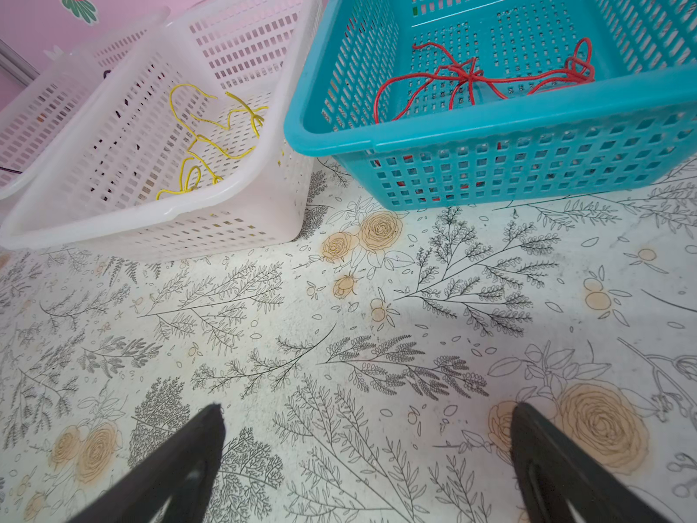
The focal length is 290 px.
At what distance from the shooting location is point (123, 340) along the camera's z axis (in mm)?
306

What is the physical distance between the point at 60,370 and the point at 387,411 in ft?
1.122

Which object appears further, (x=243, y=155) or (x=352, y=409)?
(x=243, y=155)

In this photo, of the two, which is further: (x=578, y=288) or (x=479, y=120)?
(x=578, y=288)

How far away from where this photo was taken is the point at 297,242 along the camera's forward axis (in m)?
0.281

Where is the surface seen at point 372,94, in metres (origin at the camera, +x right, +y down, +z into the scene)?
(0.023, -0.147, 0.270)

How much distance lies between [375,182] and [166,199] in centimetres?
13.4

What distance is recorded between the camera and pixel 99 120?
334mm

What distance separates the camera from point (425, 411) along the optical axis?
17.7 centimetres

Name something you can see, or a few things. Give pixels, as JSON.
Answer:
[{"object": "yellow cable", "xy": [220, 149]}, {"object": "red cable", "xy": [475, 76]}]

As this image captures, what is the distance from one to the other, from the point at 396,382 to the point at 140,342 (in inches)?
9.93

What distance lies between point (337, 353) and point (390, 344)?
4.0cm

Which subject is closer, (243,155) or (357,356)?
(357,356)

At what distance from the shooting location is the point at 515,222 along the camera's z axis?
209 mm

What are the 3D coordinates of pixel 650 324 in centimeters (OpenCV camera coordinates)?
(17.0, 3.3, 15.3)

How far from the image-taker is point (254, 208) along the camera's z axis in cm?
21.2

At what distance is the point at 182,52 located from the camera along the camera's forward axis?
0.422m

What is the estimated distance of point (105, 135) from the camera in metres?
0.337
